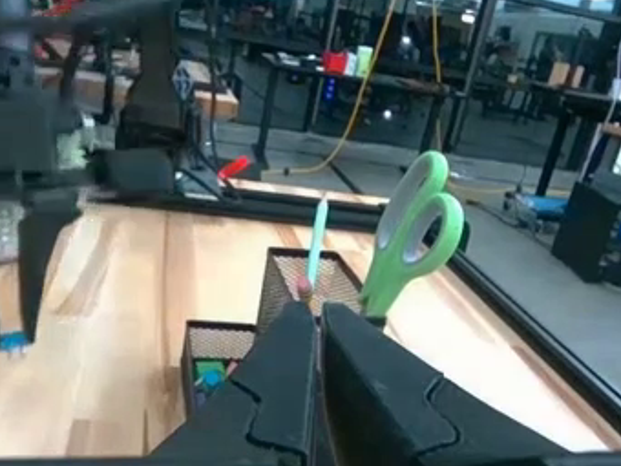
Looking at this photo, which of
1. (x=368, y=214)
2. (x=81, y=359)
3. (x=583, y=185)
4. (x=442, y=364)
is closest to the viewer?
(x=81, y=359)

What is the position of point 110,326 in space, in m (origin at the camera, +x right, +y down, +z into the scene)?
(-0.158, 0.073, 0.461)

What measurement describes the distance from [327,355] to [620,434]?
0.46 m

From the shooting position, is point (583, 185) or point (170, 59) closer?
point (170, 59)

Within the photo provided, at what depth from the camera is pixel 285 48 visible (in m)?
3.79

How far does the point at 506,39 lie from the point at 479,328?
4.46m

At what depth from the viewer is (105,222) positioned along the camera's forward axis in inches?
25.88

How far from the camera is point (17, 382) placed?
375mm

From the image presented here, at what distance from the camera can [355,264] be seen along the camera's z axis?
2.259ft

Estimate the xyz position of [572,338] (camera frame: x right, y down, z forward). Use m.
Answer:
(1.138, 0.461, 2.660)

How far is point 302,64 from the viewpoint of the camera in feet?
11.86

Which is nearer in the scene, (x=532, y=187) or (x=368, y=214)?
(x=368, y=214)

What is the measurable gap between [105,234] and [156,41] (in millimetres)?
220

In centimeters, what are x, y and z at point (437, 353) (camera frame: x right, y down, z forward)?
(11.0, 10.5, 52.8)

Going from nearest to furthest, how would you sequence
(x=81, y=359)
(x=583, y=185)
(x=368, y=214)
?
(x=81, y=359), (x=368, y=214), (x=583, y=185)

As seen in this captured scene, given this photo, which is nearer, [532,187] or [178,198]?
[178,198]

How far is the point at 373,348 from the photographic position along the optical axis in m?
0.09

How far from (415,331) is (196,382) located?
0.787 ft

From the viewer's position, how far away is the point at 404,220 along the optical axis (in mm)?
327

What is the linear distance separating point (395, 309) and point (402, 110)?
4.23m

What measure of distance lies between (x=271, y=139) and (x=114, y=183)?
14.211ft

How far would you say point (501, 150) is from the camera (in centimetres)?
484.0

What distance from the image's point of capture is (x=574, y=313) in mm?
2933
